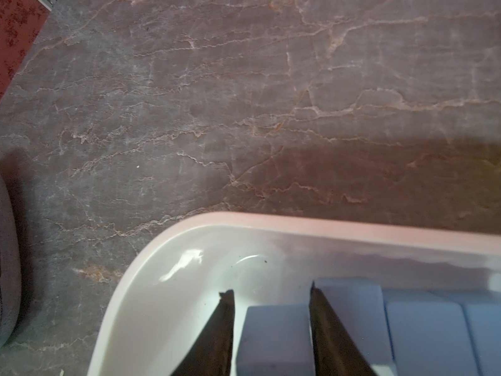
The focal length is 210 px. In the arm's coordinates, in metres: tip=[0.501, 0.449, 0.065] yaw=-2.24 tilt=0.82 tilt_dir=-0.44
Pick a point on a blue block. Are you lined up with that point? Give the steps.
Blue block: pixel (274, 336)
Spot straight below the gripper: (270, 304)
Gap right in the image ~ 0.005 m
Gap up in the image ~ -0.008 m
Image right, in the arm's axes = (cos(yaw), sin(yaw)) = (cos(-2.24), sin(-2.24)) = (-0.620, -0.784)
Image up, in the arm's axes = (-sin(yaw), cos(yaw)) = (0.784, -0.620)
Move = gap right * image right + gap up * image up = 0.005 * (-0.620, -0.784) + (-0.008) * (0.784, -0.620) = (-0.009, 0.001) m
Goal = tip + move = (0.501, 0.449) + (-0.009, 0.001) = (0.492, 0.450) m
Distance to move = sqrt((-0.009)**2 + 0.001**2) = 0.009 m
Lined up (within 0.02 m)? 0.009 < 0.02, so yes
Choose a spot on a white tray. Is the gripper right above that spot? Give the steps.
White tray: pixel (265, 225)
Spot straight below the gripper: (270, 304)
Gap right in the image ~ 0.005 m (measured parallel to the ground, though from here the point appears left of the landing spot)
Gap up in the image ~ 0.029 m
Image right, in the arm's axes = (cos(yaw), sin(yaw)) = (cos(-2.24), sin(-2.24)) = (-0.620, -0.784)
Image up, in the arm's axes = (-sin(yaw), cos(yaw)) = (0.784, -0.620)
Move = gap right * image right + gap up * image up = 0.005 * (-0.620, -0.784) + 0.029 * (0.784, -0.620) = (0.020, -0.022) m
Goal = tip + move = (0.501, 0.449) + (0.020, -0.022) = (0.521, 0.427) m
Distance to move = sqrt(0.020**2 + (-0.022)**2) = 0.030 m
Lined up (within 0.02 m)? 0.030 >= 0.02, so no
